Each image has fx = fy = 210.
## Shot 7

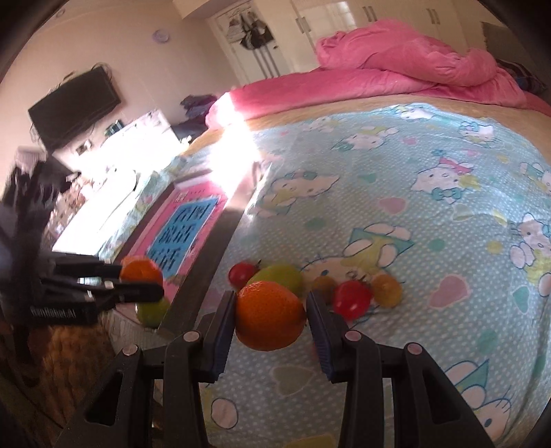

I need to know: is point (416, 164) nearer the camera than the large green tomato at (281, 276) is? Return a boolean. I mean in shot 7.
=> False
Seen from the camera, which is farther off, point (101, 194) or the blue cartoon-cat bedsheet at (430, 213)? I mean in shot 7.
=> In terms of distance to the camera, between point (101, 194) and the blue cartoon-cat bedsheet at (430, 213) the larger belongs to point (101, 194).
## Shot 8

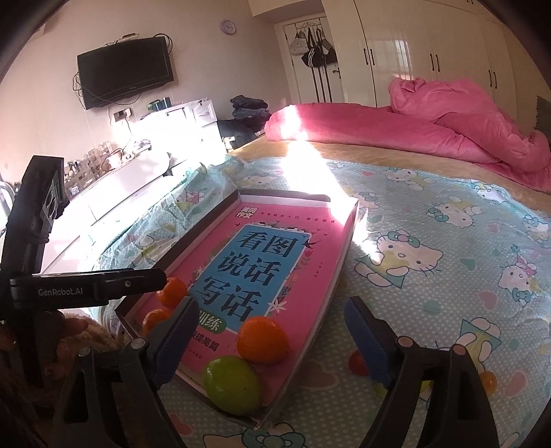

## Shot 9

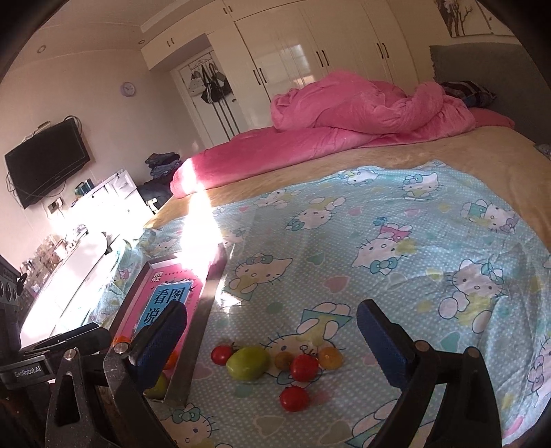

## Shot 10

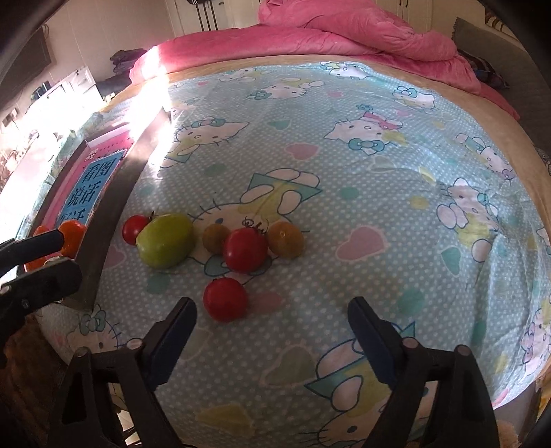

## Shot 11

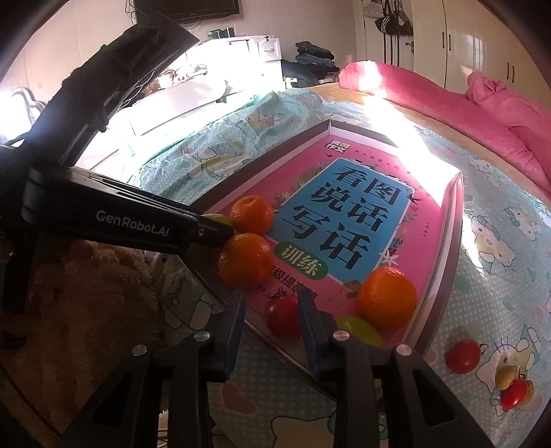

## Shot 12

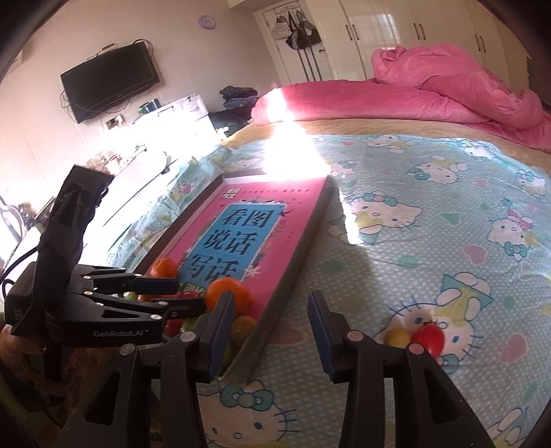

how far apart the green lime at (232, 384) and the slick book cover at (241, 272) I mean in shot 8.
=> distance from the green lime at (232, 384) to the slick book cover at (241, 272) is roughly 149 mm
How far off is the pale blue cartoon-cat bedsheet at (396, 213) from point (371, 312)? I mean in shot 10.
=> The Euclidean distance from point (371, 312) to the pale blue cartoon-cat bedsheet at (396, 213) measures 96 mm.
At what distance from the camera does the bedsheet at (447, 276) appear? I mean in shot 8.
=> The camera is separated from the bedsheet at (447, 276) by 189 mm.
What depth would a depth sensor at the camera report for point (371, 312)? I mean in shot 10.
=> Point (371, 312) appears at a camera distance of 92 mm.
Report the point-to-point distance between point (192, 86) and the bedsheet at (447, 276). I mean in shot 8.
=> Point (192, 86) and the bedsheet at (447, 276) are 2144 mm apart.
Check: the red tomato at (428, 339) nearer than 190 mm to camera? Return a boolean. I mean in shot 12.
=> True
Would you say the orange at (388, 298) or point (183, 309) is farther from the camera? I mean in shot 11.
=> Between the orange at (388, 298) and point (183, 309), the object deeper in the scene is point (183, 309).
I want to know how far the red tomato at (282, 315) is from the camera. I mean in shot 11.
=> The camera sees the red tomato at (282, 315) at a depth of 124 mm.
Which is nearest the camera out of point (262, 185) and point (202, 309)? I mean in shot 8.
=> From the camera's viewpoint, the closer of point (262, 185) and point (202, 309) is point (202, 309).
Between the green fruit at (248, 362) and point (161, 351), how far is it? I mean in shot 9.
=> The vector from point (161, 351) to the green fruit at (248, 362) has a length of 159 mm.
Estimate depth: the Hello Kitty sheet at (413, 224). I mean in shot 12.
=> Along the camera's viewing axis, the Hello Kitty sheet at (413, 224) is 214 mm out.
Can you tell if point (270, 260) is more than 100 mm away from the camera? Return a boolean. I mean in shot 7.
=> True
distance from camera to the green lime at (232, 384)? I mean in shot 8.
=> The depth of the green lime at (232, 384) is 121 mm.
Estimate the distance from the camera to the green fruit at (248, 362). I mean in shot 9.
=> In camera coordinates, the green fruit at (248, 362) has a depth of 206 mm.
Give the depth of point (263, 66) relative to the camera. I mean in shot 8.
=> The distance between the lens and point (263, 66) is 2125 mm.
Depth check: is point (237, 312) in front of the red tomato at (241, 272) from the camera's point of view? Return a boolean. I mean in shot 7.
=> True
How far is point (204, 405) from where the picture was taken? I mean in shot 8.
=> The distance between the lens and point (204, 405) is 116 mm.
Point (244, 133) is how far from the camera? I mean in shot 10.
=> The camera sees point (244, 133) at a depth of 229 mm.
